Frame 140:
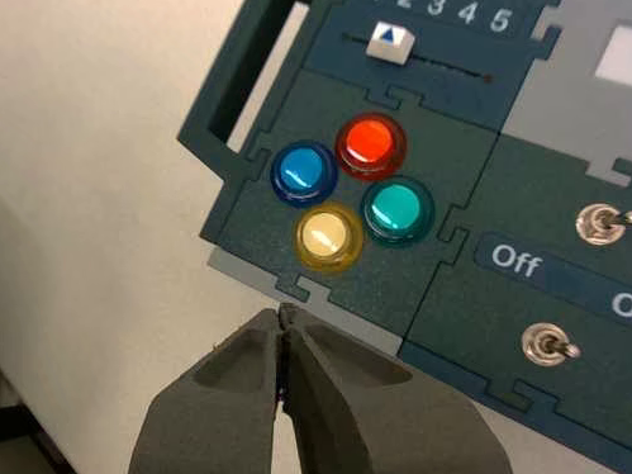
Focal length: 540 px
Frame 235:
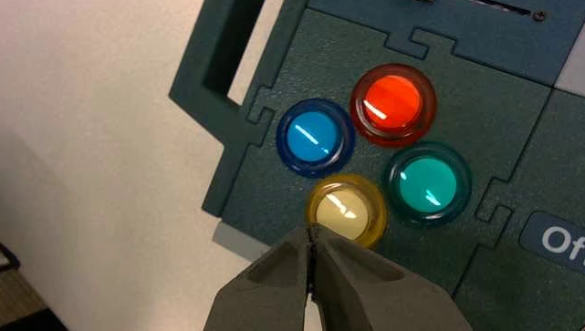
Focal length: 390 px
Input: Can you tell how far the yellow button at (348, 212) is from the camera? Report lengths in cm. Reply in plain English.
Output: Measured from the camera, the yellow button at (348, 212) is 15.1 cm away.
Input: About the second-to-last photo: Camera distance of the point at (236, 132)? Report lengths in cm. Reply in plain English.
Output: The z-distance from the camera to the point at (236, 132) is 29.3 cm.
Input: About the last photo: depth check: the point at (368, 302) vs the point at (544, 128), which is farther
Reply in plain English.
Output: Of the point at (368, 302) and the point at (544, 128), the one farther from the camera is the point at (544, 128).
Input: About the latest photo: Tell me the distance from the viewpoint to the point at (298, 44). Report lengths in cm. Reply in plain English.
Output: Looking through the camera, the point at (298, 44) is about 16.4 cm away.
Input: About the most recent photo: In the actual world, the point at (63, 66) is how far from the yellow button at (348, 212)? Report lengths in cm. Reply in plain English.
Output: Straight-line distance, the point at (63, 66) to the yellow button at (348, 212): 26.8 cm.
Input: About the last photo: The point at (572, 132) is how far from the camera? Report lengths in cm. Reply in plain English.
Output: The camera depth at the point at (572, 132) is 13.7 cm.
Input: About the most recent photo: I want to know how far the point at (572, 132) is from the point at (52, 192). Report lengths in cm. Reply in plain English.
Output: The real-world distance between the point at (572, 132) and the point at (52, 192) is approximately 33.1 cm.
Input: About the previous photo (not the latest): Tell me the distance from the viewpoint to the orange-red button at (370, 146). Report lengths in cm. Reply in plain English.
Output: Seen from the camera, the orange-red button at (370, 146) lies at a depth of 24.8 cm.
